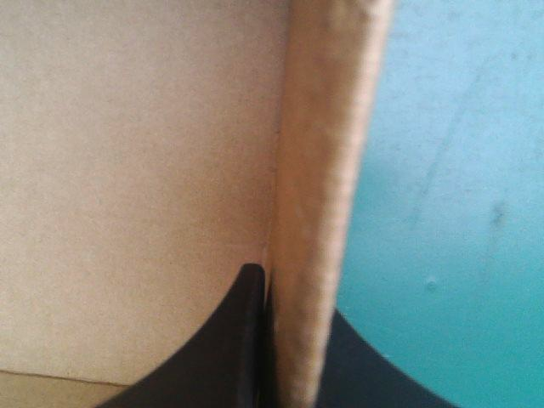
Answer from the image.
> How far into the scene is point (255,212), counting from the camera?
about 16.1 centimeters
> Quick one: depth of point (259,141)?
about 15.4 centimeters
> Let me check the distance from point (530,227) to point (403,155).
about 5.8 centimeters
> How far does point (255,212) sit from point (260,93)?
about 4.5 centimeters
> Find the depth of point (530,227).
about 16.4 centimeters
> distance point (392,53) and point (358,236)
about 6.9 centimeters
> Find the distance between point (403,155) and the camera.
about 15.7 centimeters
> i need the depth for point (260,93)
about 15.0 centimeters
